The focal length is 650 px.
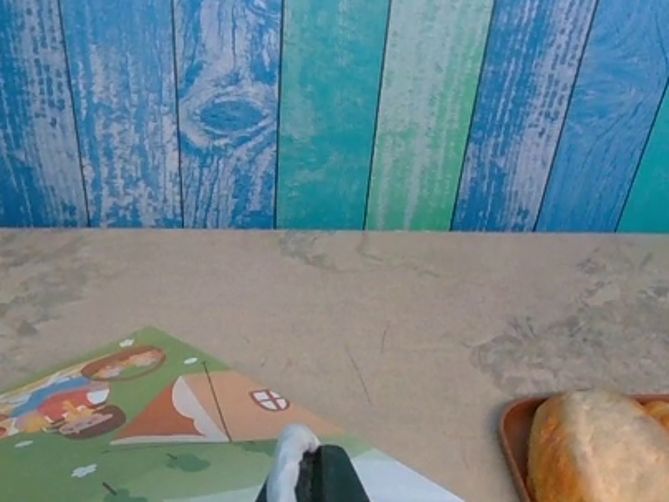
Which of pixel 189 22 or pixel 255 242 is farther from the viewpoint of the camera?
pixel 255 242

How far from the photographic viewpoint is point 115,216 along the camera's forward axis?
650 mm

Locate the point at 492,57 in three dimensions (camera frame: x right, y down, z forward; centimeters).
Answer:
(14.7, -18.1, 61.0)

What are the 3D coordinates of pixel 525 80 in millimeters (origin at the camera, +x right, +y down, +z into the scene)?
(182, -163, 626)

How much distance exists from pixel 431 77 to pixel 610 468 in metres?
0.382

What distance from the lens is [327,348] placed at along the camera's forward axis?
51.7 centimetres

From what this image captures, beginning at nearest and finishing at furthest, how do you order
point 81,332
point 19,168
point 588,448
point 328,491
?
point 328,491, point 588,448, point 81,332, point 19,168

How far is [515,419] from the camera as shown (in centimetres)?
46.5

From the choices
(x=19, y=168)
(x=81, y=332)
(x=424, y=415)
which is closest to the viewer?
(x=424, y=415)

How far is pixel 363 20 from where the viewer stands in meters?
0.578

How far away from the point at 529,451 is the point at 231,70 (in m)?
0.403

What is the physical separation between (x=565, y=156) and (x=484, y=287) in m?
0.179

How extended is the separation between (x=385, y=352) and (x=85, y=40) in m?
0.371

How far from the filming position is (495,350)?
532mm

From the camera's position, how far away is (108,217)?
650 millimetres

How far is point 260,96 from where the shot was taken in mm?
604

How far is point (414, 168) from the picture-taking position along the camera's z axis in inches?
26.07

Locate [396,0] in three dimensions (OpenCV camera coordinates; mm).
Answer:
(54, -220, 573)

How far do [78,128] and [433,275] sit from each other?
1.181 ft

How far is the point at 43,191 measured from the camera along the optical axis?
0.626m

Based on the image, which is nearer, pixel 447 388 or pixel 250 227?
pixel 447 388

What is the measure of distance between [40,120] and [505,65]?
17.24 inches

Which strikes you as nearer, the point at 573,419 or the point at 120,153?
the point at 573,419
